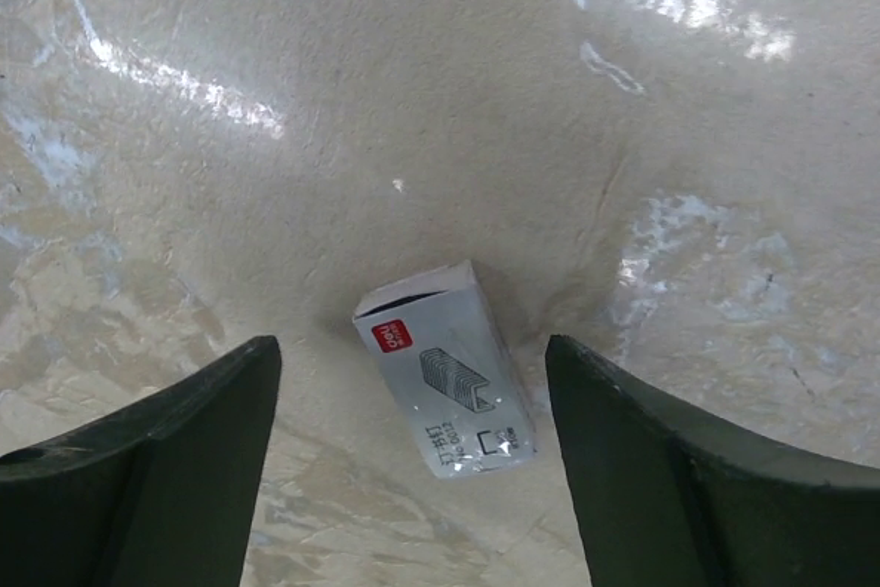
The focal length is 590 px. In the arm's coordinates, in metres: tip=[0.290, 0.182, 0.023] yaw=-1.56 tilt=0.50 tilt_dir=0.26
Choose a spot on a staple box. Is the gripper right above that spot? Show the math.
Staple box: pixel (443, 389)
Spot straight below the gripper: (412, 349)
Gap right in the image ≈ 0.008 m
Gap up in the image ≈ -0.011 m
Image right, in the arm's axes = (cos(yaw), sin(yaw)) = (cos(-1.56), sin(-1.56)) = (0.011, -1.000)
Image up, in the arm's axes = (-sin(yaw), cos(yaw)) = (1.000, 0.011)
Move = gap right · image right + gap up · image up = 0.008 · (0.011, -1.000) + (-0.011) · (1.000, 0.011) = (-0.011, -0.008) m
New position = tip + move = (0.290, 0.182) + (-0.011, -0.008) = (0.279, 0.174) m
Length of the move = √((-0.011)² + (-0.008)²) = 0.014 m
Lined up (within 0.02 m)? 0.014 < 0.02, so yes
